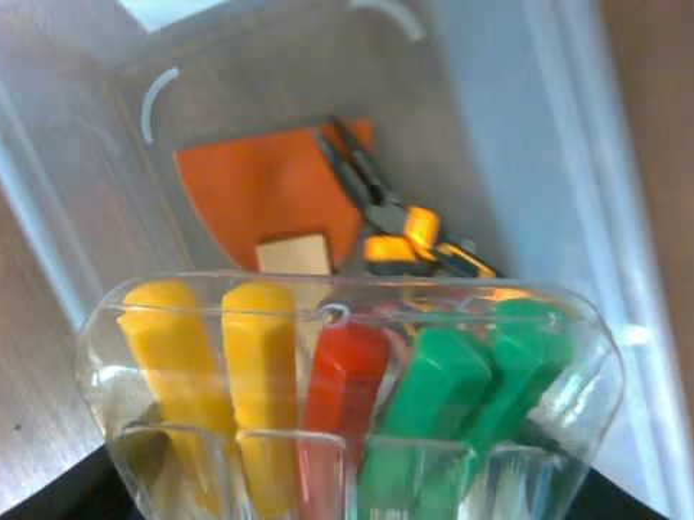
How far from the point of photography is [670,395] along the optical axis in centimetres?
29.3

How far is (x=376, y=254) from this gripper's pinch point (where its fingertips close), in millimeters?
138

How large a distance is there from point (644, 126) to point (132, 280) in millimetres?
289

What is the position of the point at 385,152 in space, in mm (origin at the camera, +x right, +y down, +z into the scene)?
(20, -56, 246)

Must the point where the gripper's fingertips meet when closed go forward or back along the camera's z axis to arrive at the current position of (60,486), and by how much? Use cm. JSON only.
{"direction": "back", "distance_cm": 3.4}

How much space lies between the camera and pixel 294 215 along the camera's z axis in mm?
235

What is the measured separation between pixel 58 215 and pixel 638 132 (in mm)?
312

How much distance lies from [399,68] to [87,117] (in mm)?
159

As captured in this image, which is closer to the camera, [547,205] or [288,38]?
[288,38]

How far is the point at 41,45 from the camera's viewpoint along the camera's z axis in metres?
0.219

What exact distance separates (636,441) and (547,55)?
9.37 inches

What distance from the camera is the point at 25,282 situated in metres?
0.240

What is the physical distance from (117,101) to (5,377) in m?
0.163

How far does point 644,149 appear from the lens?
0.261m

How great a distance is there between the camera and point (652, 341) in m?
0.284

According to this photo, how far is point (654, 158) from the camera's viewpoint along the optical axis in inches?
10.33

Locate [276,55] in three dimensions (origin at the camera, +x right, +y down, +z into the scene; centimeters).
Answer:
(-3.5, -10.2, 23.1)

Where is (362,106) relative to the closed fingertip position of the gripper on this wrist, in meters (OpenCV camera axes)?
(0.011, -0.113, 0.145)

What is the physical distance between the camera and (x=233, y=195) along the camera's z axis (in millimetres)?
236

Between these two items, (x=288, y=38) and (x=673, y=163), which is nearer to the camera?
(x=288, y=38)

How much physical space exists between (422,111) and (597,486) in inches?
8.28

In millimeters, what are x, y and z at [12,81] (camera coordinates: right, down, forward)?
(-164, -88, 221)

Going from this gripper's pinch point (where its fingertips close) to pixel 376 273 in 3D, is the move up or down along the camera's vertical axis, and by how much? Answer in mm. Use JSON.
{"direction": "up", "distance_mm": 28}

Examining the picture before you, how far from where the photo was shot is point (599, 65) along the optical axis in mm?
249
